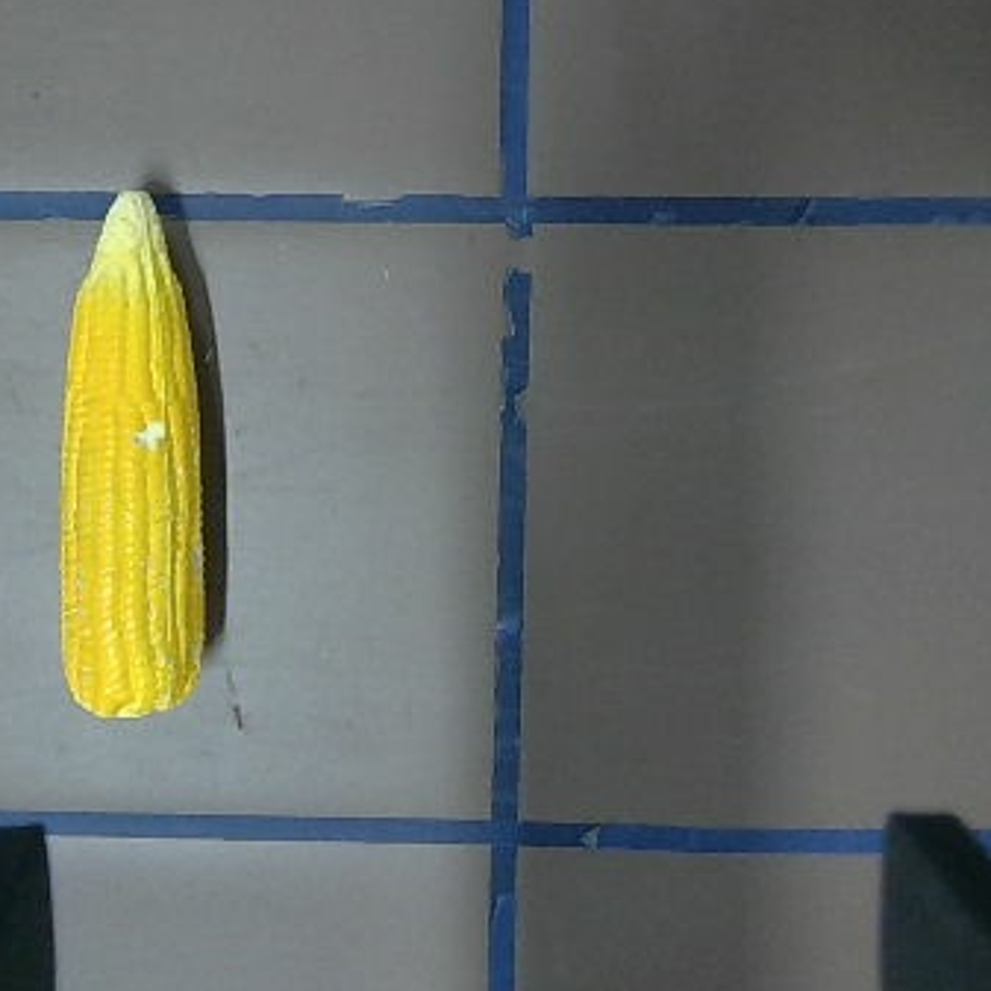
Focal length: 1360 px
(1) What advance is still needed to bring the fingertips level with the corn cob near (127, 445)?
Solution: 12.3 inches
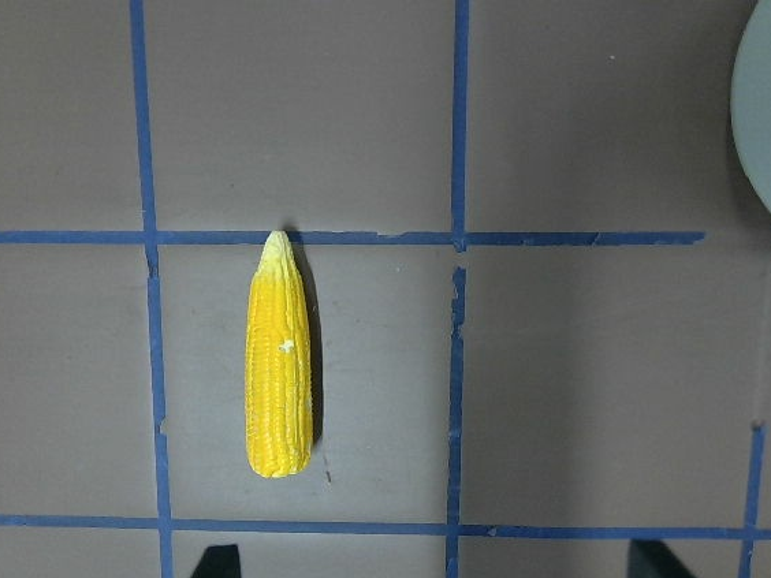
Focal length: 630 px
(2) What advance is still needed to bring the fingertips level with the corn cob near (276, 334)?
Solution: 12.2 inches
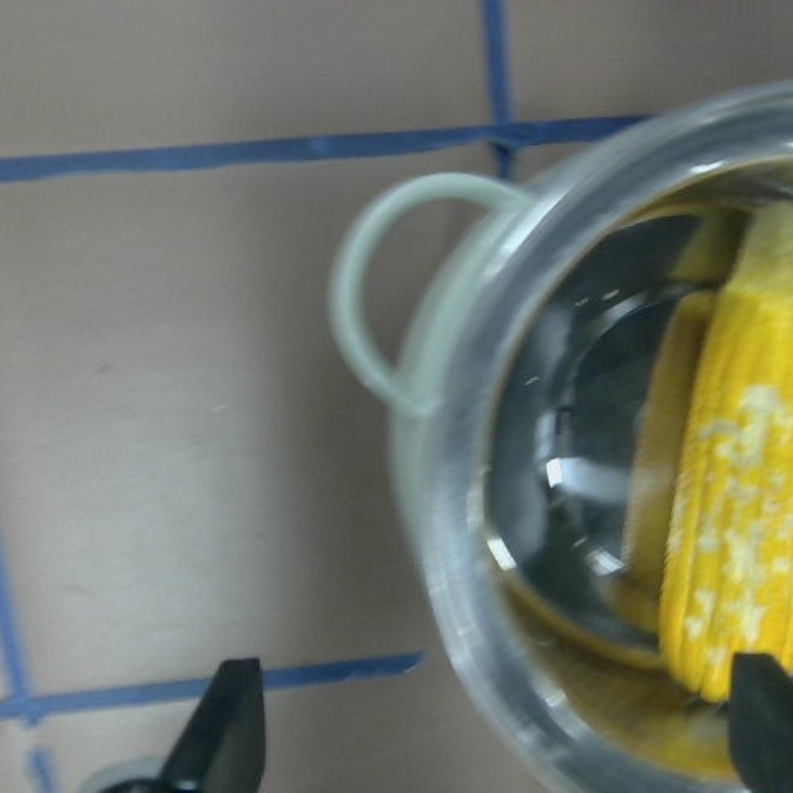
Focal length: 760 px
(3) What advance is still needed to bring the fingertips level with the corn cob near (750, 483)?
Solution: 4.9 inches
